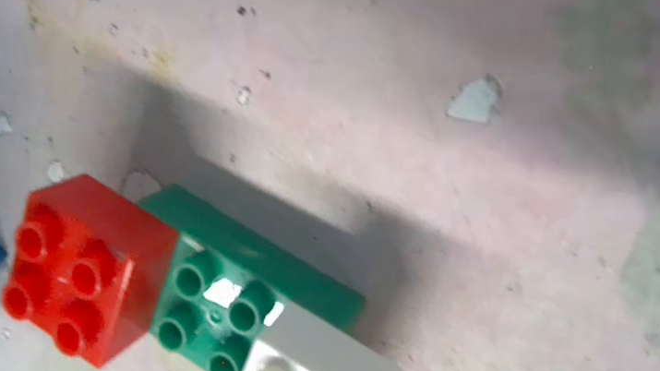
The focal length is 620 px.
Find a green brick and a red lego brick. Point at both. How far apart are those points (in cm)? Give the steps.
Green brick: pixel (200, 325), depth: about 16.2 cm
Red lego brick: pixel (90, 248), depth: about 14.6 cm
Gap across the image: about 3.1 cm
Depth gap = 16.2 - 14.6 = 1.6 cm
Straight-line distance = sqrt(gap across the image^2 + depth gap^2) = sqrt(3.1^2 + 1.6^2) = 3.5 cm
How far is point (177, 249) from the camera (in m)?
0.160
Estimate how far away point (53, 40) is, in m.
0.185
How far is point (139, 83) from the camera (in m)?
0.178
